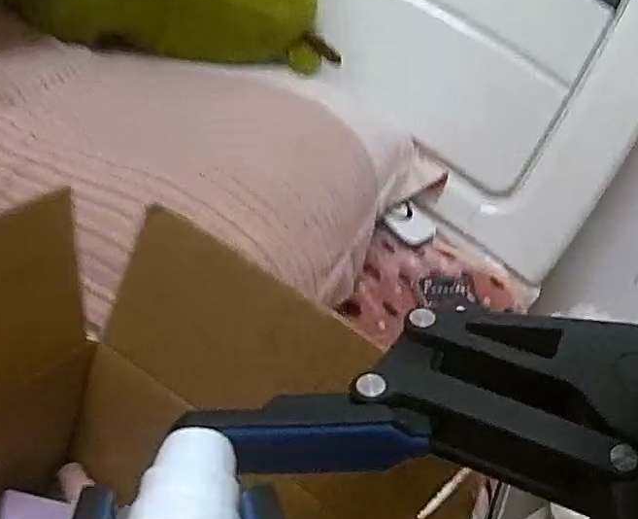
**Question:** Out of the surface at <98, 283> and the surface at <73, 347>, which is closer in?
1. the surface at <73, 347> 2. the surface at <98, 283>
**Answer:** 1

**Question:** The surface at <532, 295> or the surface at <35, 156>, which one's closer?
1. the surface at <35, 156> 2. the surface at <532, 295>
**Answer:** 1

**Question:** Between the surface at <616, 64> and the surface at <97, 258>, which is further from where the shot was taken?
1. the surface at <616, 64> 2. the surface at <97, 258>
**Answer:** 1

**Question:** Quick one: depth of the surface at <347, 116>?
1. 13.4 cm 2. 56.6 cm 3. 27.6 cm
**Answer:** 2

